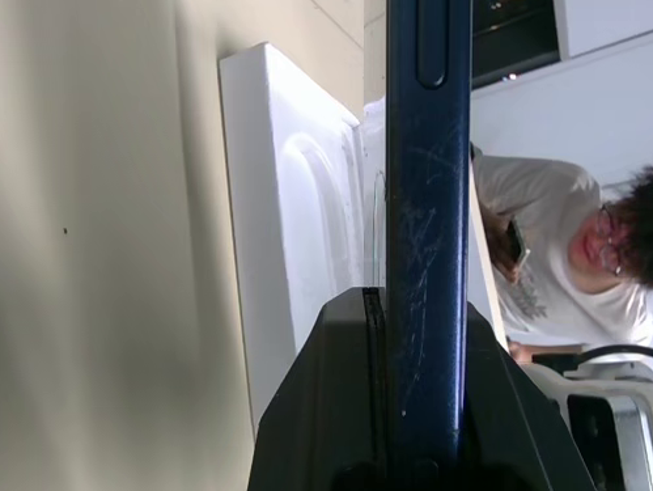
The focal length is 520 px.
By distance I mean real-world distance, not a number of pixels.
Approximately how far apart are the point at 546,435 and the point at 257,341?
0.425ft

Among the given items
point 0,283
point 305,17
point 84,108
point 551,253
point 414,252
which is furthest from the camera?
point 551,253

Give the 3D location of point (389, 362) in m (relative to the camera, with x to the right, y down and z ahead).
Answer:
(0.007, 0.014, 0.060)

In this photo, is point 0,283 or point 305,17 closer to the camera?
point 0,283

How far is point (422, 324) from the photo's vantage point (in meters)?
0.060

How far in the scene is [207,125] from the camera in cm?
18.9

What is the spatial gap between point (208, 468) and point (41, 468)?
0.171 feet

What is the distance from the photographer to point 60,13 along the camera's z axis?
0.142 meters

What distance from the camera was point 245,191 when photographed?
189 millimetres

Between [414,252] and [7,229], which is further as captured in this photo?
[7,229]

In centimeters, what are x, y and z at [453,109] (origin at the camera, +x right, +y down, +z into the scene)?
(1.5, -1.6, 6.1)

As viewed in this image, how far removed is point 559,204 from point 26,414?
1.052 m

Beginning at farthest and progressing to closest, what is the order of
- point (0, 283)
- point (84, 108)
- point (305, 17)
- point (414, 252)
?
1. point (305, 17)
2. point (84, 108)
3. point (0, 283)
4. point (414, 252)

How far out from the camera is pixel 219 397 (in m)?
0.160

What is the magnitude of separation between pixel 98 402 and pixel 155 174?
6.9 centimetres

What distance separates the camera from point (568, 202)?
3.302 ft

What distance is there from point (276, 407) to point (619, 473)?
0.537ft

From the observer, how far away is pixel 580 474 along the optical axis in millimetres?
59

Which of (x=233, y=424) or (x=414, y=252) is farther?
(x=233, y=424)

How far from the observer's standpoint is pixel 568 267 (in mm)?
994

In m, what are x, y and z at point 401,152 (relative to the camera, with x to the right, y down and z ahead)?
(0.009, -0.011, 0.061)

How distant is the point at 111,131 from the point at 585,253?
3.268 ft

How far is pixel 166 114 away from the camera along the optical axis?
17.1 cm
